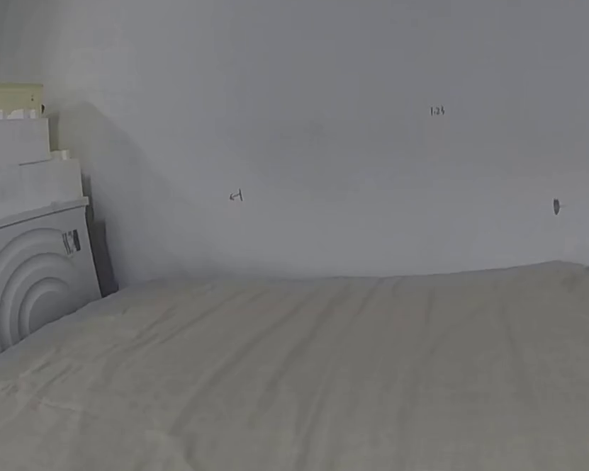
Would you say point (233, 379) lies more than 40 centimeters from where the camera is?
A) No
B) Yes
B)
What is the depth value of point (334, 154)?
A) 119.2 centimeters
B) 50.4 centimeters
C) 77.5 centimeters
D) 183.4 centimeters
A)
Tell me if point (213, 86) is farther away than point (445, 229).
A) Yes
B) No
A)
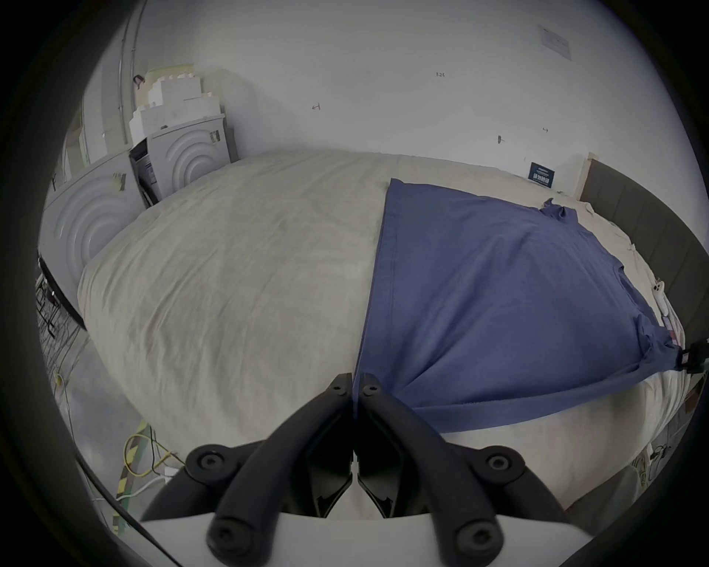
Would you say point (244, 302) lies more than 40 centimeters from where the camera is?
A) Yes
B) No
B)
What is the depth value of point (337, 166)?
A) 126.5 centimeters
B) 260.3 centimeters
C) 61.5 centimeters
C)
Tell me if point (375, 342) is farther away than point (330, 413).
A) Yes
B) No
A)
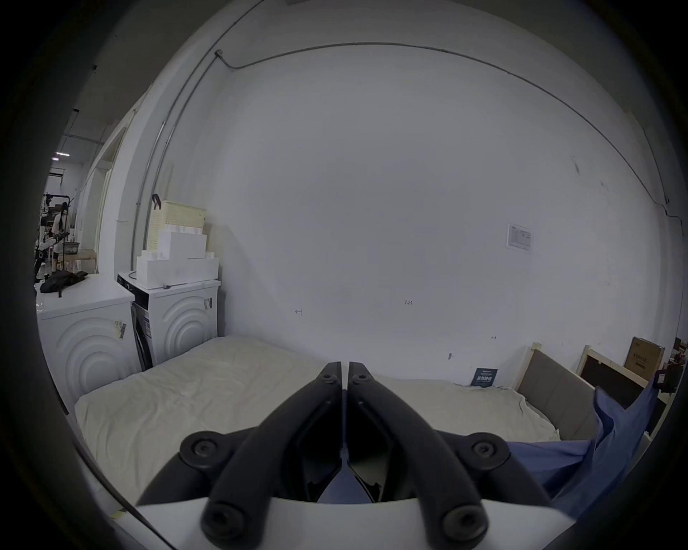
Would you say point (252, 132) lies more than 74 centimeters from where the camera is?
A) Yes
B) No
A)
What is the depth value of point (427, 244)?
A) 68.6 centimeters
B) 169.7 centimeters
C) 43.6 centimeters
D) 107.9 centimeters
D)
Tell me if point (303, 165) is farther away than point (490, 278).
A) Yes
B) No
A)
